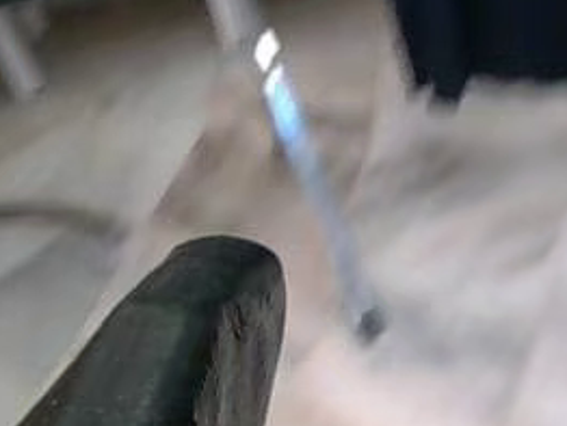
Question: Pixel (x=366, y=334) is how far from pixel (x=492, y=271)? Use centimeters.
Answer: 18.4 cm

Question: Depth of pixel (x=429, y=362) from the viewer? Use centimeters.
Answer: 101.9 cm

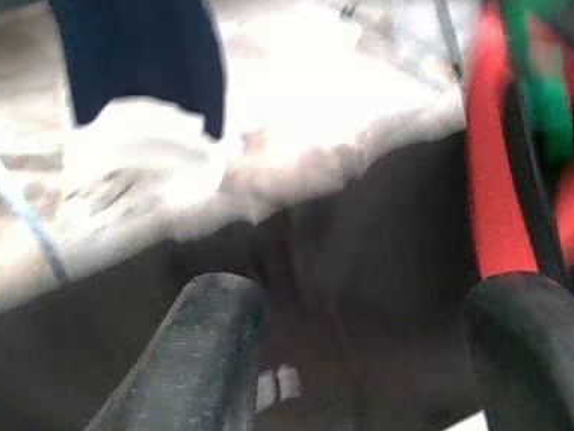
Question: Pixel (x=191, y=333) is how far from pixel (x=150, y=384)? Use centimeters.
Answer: 1.2 cm

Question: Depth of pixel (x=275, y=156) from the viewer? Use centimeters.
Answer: 132.6 cm

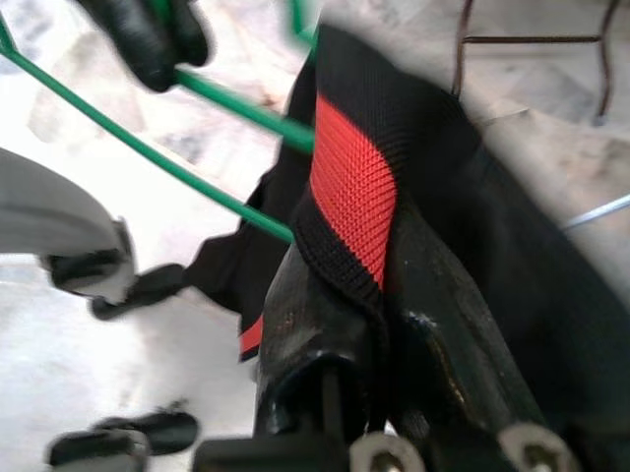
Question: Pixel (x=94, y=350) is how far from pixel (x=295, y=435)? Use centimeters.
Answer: 82.5 cm

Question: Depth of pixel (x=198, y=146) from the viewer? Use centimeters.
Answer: 95.6 cm

